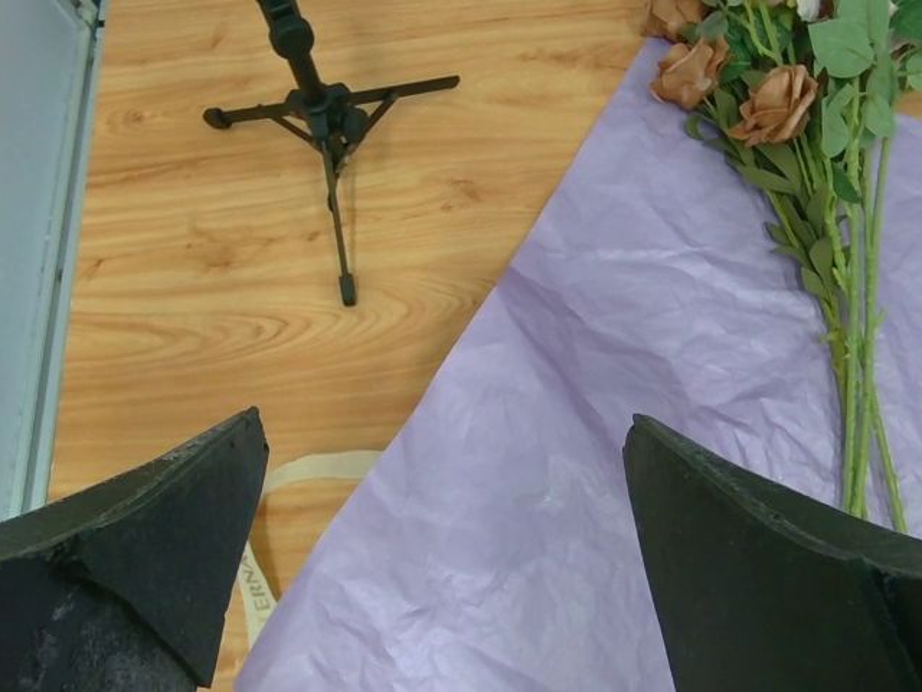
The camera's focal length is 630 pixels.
The approach-axis offset between the TCP and the cream ribbon is 0.111 m.
Looking down the gripper's axis, the fingertips are behind the lilac paper sheet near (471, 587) by 0.024 m.
The leafy peach rose branch lies ahead of the gripper tips, along the gripper axis, by 0.285 m.
The side-to-side move that centers the gripper on the leafy peach rose branch is 0.204 m to the right.
Relative to the end effector, the cream ribbon falls on the left.
In the photo, the lilac paper sheet is found to the right of the gripper.
